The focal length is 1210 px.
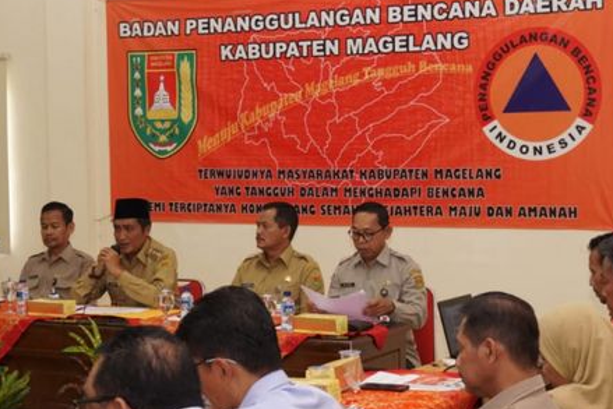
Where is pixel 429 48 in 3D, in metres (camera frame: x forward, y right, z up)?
(7.48, 0.75, 0.96)

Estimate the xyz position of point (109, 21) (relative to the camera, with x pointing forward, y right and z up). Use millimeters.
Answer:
(8387, -1365, 1268)

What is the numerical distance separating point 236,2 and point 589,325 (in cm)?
488

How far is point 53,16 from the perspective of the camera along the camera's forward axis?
8554 millimetres

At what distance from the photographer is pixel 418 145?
7.52 m

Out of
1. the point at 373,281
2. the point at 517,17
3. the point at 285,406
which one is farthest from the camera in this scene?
the point at 517,17

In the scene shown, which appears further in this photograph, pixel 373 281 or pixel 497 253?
pixel 497 253

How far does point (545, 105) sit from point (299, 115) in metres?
1.58

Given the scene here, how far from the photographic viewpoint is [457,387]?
436 centimetres

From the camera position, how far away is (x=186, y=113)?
26.7ft

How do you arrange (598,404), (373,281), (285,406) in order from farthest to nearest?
(373,281) → (598,404) → (285,406)

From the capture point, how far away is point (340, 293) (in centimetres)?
625

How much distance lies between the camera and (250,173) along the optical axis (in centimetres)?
798

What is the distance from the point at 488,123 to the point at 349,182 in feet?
3.16

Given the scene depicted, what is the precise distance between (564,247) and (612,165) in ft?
1.83

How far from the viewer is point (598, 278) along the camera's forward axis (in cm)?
450

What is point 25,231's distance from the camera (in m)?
8.74

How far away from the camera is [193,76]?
26.7 ft

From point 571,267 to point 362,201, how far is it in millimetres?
1365

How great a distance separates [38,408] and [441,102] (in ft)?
10.3

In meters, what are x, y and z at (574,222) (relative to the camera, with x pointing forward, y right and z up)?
(7.13, 1.56, -0.11)

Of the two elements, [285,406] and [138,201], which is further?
[138,201]

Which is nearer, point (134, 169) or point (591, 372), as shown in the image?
point (591, 372)
